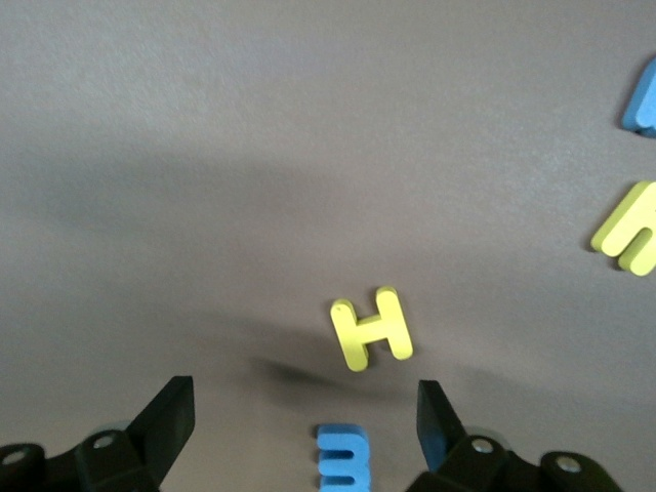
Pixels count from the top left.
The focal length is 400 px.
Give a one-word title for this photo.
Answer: Alphabet
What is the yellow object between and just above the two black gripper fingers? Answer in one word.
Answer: Letter
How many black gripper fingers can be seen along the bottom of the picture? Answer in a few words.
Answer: Two fingers
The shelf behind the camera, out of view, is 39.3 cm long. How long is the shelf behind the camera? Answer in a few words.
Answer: 39.3 cm
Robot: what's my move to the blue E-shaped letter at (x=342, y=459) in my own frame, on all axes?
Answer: 0.016 m right / 0.035 m down / 0.014 m forward
